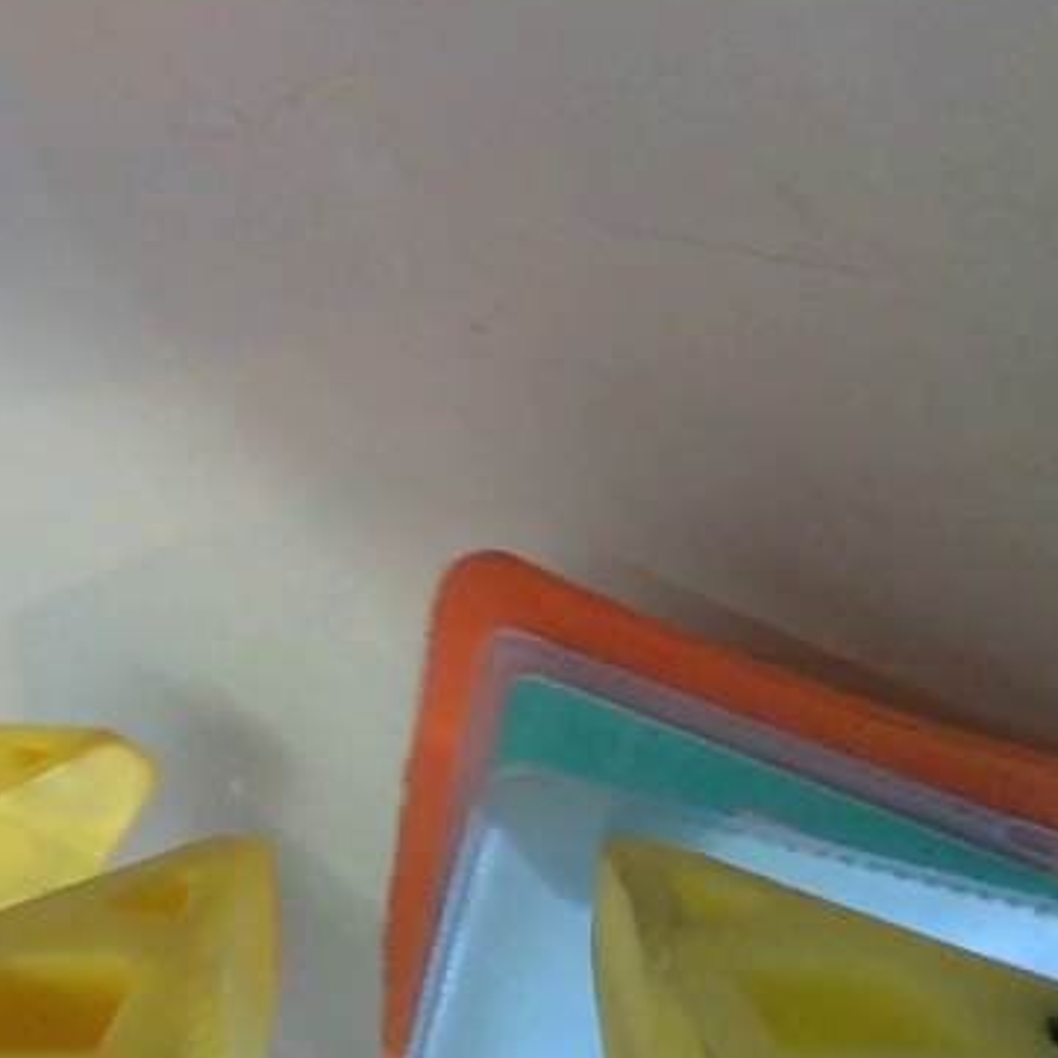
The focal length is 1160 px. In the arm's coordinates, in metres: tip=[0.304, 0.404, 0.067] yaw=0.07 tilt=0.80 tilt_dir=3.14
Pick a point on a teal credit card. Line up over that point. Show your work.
Teal credit card: pixel (556, 727)
Spot straight below the gripper: (606, 768)
Offset right in the picture ≈ -0.006 m
Offset up in the picture ≈ 0.002 m
Picture right, in the arm's axes = (cos(yaw), sin(yaw)) = (cos(0.07), sin(0.07)) = (0.998, 0.070)
Picture up, in the arm's axes = (-sin(yaw), cos(yaw)) = (-0.070, 0.998)
Move = offset right × picture right + offset up × picture up = -0.006 × (0.998, 0.070) + 0.002 × (-0.070, 0.998) = (-0.006, 0.002) m
Target = tip + move = (0.304, 0.404) + (-0.006, 0.002) = (0.298, 0.406) m
Distance to move = √((-0.006)² + 0.002²) = 0.006 m
Already lined up (within 0.02 m)? 0.006 < 0.02, so yes
